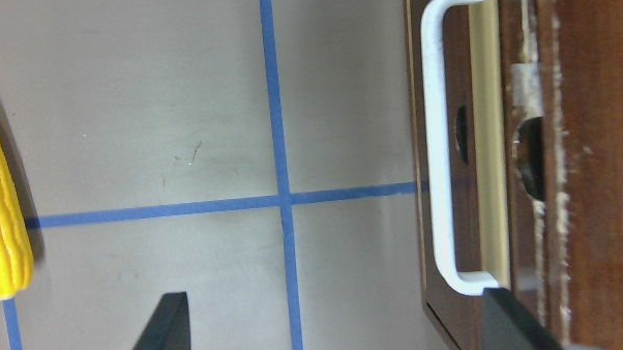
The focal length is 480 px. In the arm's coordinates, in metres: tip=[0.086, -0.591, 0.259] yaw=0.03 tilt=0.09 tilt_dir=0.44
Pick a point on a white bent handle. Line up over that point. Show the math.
White bent handle: pixel (470, 284)
Going straight down, the gripper lands at: (287, 170)
Offset right in the image ≈ 0.091 m
Offset up in the image ≈ -0.039 m
Image right, in the arm's axes = (cos(yaw), sin(yaw)) = (cos(0.03), sin(0.03)) = (1.000, 0.030)
Image up, in the arm's axes = (-sin(yaw), cos(yaw)) = (-0.030, 1.000)
Move = offset right × image right + offset up × image up = 0.091 × (1.000, 0.030) + (-0.039) × (-0.030, 1.000) = (0.092, -0.036) m
New position = tip + move = (0.086, -0.591) + (0.092, -0.036) = (0.178, -0.627) m
Distance to move = √(0.092² + (-0.036)²) = 0.099 m
Lined up before moving (within 0.02 m)? 0.099 ≥ 0.02, so no
